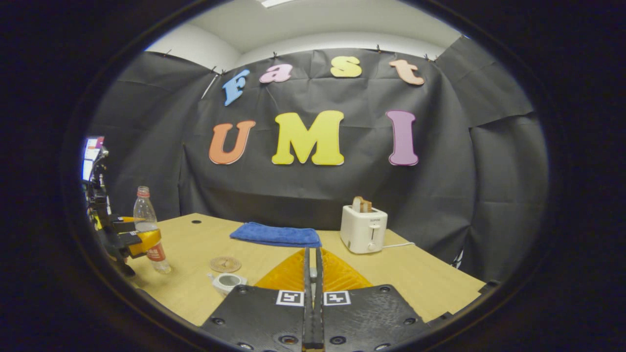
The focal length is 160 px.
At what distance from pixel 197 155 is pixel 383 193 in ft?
3.689

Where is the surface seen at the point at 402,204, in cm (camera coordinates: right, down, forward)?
(41.0, 13.4, 64.8)

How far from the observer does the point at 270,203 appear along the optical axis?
29.04 inches

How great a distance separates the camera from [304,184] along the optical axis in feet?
2.409

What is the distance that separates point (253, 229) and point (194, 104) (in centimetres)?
121.9

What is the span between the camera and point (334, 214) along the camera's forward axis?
715mm

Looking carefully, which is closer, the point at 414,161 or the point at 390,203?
the point at 414,161

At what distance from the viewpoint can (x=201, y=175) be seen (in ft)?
2.629

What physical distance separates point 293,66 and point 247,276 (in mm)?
1319

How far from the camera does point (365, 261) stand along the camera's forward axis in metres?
0.409

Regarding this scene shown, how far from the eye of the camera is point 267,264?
0.388m

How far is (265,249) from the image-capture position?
1.609 ft

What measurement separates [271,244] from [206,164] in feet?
2.302

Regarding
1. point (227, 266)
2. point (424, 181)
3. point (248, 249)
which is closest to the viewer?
point (227, 266)

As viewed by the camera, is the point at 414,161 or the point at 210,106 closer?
the point at 414,161

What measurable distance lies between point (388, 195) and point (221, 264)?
71.4 cm

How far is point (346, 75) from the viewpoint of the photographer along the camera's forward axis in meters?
0.763

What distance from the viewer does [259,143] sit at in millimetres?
790

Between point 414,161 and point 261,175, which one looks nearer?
point 414,161

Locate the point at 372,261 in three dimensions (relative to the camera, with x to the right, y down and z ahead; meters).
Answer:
(0.180, 0.290, 0.404)

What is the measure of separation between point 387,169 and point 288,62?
3.609 feet

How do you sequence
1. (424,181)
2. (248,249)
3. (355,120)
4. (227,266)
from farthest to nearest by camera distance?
(355,120)
(424,181)
(248,249)
(227,266)

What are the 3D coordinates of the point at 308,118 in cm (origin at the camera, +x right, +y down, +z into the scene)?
(-3.4, -36.2, 76.8)
